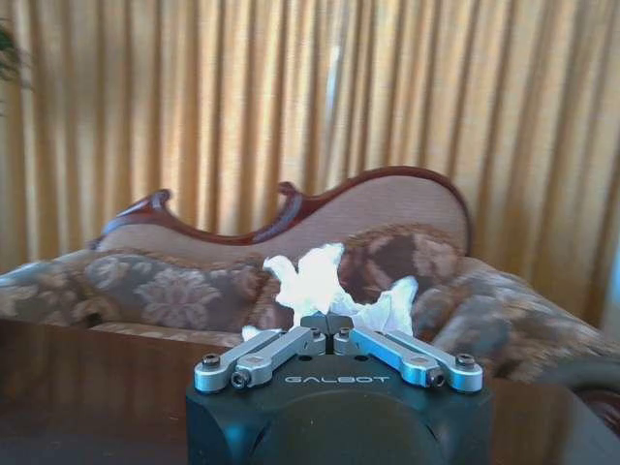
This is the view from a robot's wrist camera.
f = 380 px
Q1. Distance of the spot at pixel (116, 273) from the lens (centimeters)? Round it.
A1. 145 centimeters

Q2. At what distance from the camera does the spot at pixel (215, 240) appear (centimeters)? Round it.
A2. 170 centimeters

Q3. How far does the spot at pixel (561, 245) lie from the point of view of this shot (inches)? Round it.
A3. 85 inches

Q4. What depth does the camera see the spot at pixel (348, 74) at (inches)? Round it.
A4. 81 inches

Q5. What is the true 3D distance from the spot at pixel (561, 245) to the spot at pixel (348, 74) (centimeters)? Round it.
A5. 156 centimeters

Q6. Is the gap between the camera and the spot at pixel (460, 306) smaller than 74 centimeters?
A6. Nope

